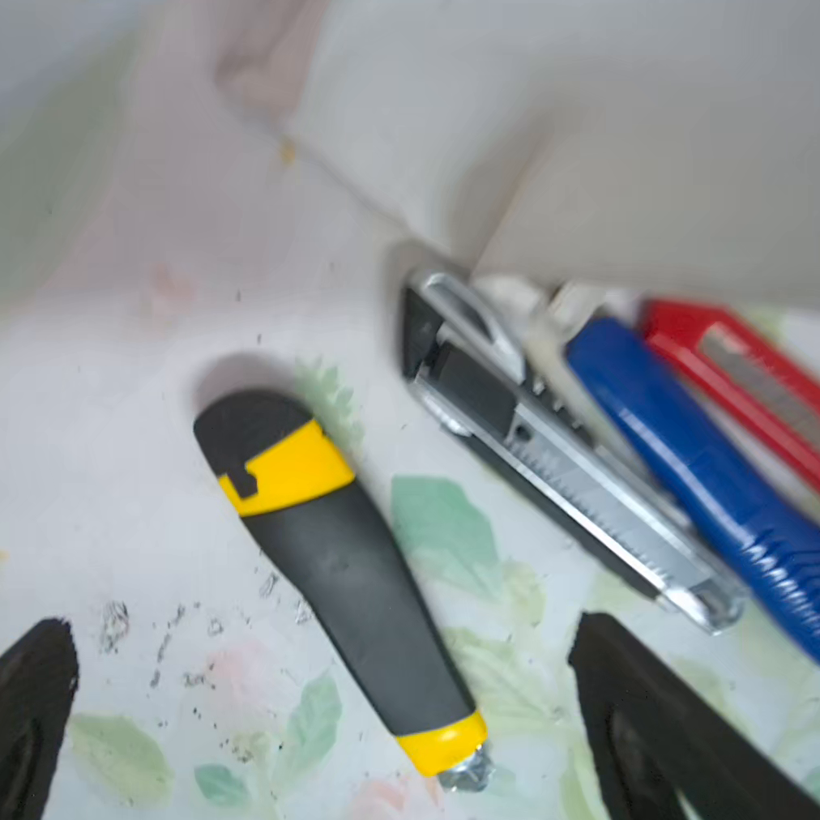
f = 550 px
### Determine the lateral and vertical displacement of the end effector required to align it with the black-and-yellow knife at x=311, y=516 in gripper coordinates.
0.6 cm left and 3.6 cm down.

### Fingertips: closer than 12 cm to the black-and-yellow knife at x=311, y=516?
Yes.

